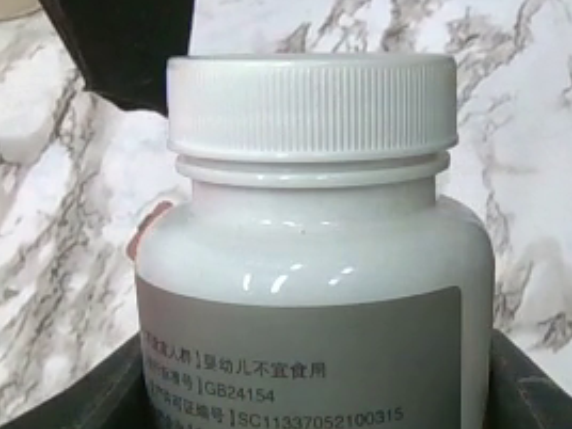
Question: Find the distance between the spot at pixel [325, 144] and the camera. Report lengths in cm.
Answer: Close to 9.8cm.

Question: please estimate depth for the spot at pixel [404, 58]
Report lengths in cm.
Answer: Somewhere near 9.9cm.

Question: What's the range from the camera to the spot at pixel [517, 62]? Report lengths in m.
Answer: Roughly 0.426m from the viewpoint.

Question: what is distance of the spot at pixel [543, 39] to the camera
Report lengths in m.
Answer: It's roughly 0.432m from the lens.

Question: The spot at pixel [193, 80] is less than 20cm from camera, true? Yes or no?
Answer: Yes.

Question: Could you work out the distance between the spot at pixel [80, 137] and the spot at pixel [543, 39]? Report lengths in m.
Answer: The distance is about 0.245m.

